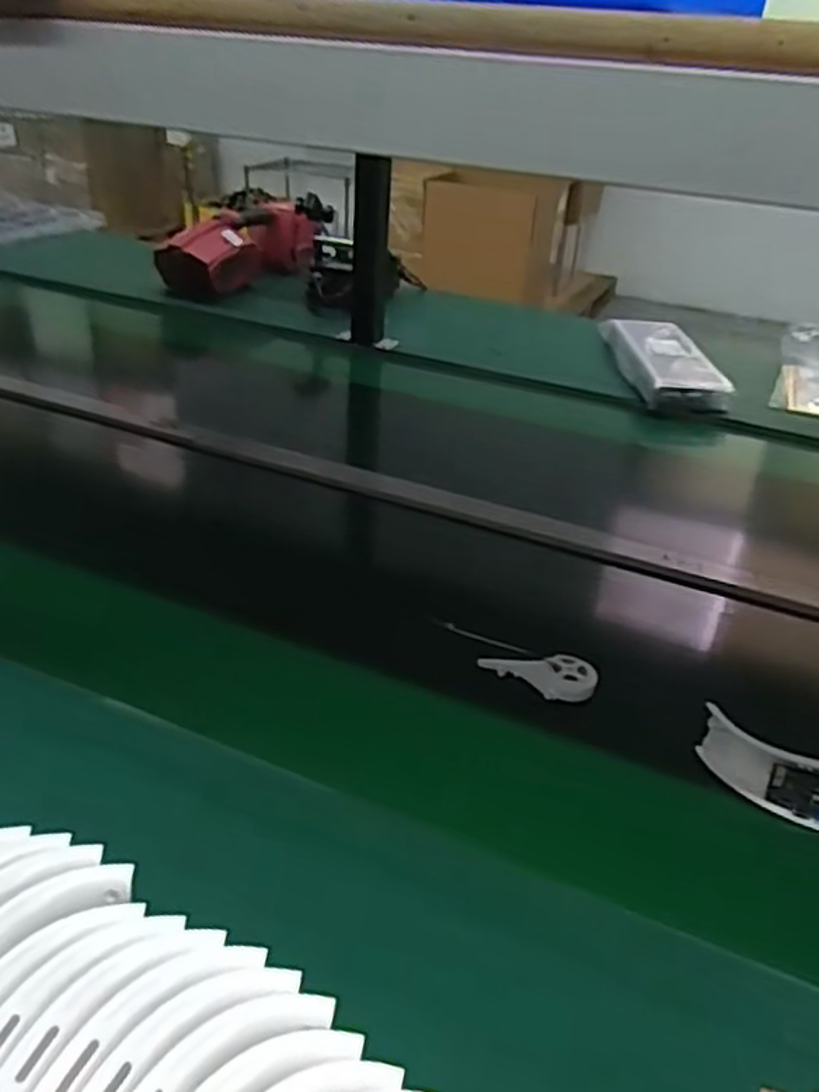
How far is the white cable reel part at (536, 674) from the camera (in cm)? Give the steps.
Opposite edges: (477, 665), (599, 679)
True size across the view ≈ 10.1 cm
Apparent size = √((599 - 477)² + (679 - 665)²) = 123 px
Focal length ≈ 830 px
Distance = focal length × true size / apparent size = 830 × 10.1 / 123 = 68.2 cm
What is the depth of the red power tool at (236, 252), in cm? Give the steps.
Opposite edges: (159, 276), (316, 223)
True size across the view ≈ 31.8 cm
Apparent size = √((316 - 159)² + (276 - 223)²) = 166 px
Distance = focal length × true size / apparent size = 830 × 31.8 / 166 = 159.0 cm
